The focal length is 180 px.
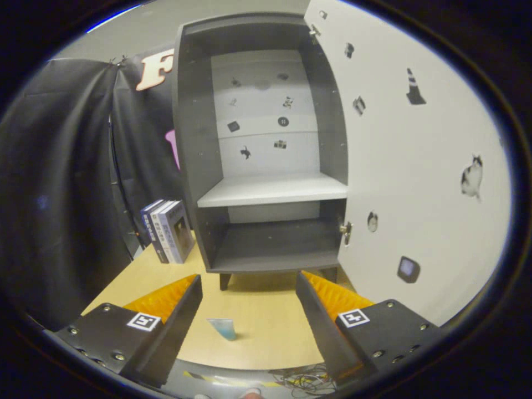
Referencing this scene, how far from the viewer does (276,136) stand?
1.833 feet

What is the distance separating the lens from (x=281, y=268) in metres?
0.41

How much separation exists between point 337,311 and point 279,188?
1.172 feet

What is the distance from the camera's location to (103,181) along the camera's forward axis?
2.042 feet

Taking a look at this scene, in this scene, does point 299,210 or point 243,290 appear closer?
point 243,290

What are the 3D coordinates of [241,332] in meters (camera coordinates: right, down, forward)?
(-0.050, 0.356, 0.310)

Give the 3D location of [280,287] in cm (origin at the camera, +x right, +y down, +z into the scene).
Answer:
(4.8, 28.9, 47.0)

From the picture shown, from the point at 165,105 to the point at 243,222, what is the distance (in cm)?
65.3

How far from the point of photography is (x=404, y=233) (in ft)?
0.63

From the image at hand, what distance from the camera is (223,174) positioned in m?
0.59

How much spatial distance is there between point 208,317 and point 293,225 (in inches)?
16.90

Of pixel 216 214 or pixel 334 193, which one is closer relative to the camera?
pixel 334 193

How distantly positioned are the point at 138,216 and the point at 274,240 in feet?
2.23

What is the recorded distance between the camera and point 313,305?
98mm

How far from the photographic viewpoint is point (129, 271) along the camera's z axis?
52.9 cm

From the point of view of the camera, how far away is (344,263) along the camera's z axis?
1.232ft

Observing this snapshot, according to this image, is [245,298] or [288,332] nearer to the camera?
[288,332]
